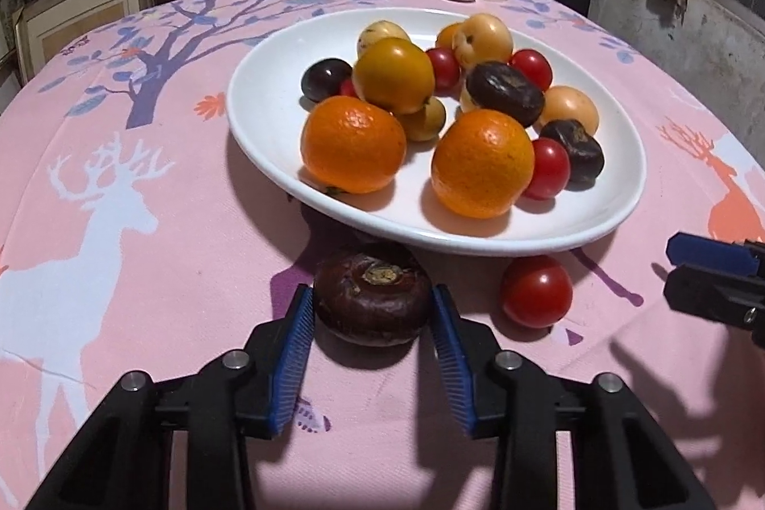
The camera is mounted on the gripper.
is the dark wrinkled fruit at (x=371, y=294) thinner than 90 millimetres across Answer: yes
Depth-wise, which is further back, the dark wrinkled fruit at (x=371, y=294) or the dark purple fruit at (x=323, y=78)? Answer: the dark purple fruit
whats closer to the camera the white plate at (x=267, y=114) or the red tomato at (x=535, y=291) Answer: the red tomato
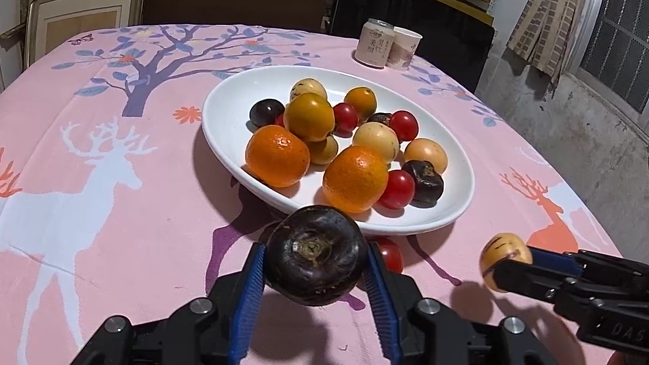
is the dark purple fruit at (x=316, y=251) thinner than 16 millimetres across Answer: no
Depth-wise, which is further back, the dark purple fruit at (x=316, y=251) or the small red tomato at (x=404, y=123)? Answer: the small red tomato
